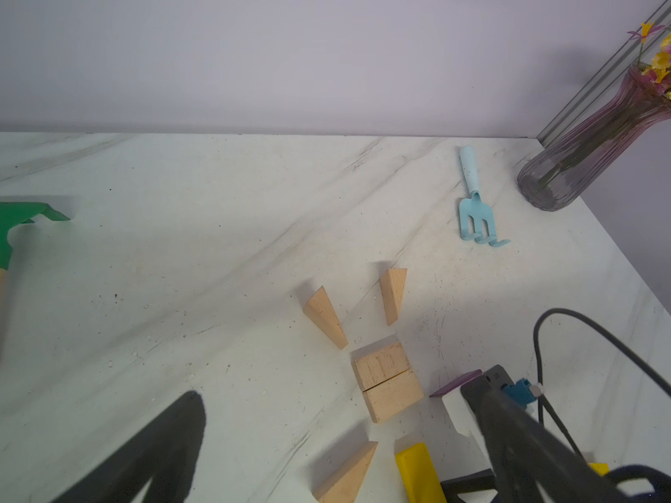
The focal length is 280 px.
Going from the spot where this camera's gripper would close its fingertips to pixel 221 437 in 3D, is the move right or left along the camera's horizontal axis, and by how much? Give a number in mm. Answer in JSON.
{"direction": "left", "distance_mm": 104}

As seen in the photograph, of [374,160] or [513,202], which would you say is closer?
[374,160]

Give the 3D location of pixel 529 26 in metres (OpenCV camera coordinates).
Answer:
(0.315, -0.340, 0.439)

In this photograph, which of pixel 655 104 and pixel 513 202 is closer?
pixel 655 104

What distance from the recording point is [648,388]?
1.270 ft

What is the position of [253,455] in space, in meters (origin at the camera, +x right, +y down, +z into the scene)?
(-0.072, 0.168, 0.256)

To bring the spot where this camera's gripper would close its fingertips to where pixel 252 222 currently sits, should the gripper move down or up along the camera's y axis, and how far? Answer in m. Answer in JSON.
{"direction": "up", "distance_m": 0.084}

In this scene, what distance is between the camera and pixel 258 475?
25.0cm

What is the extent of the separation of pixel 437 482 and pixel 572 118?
73.7 centimetres

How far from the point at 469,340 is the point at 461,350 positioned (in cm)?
2.0

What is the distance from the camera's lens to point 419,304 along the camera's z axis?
0.364 m

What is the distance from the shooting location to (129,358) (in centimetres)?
26.9

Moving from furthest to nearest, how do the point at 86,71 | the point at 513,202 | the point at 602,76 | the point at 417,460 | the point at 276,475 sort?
the point at 602,76 > the point at 513,202 > the point at 86,71 > the point at 417,460 > the point at 276,475

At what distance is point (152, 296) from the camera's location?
0.298 metres

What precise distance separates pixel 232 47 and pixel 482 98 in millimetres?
455

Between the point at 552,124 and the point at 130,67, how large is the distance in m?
0.819

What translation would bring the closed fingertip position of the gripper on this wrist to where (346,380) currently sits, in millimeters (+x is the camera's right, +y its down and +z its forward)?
(8, 79, 206)

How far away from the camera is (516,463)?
80mm

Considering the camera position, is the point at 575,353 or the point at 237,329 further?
the point at 575,353

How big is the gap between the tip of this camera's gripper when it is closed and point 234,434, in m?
0.216

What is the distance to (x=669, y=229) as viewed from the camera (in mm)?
494

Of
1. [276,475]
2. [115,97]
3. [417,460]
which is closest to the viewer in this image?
[276,475]

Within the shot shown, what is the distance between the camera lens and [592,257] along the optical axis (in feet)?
1.617

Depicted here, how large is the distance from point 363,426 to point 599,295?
0.452 metres

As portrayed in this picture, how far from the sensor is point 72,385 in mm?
251

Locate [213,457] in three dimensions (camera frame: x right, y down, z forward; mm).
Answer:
(-104, 166, 249)

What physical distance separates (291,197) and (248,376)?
21.8 cm
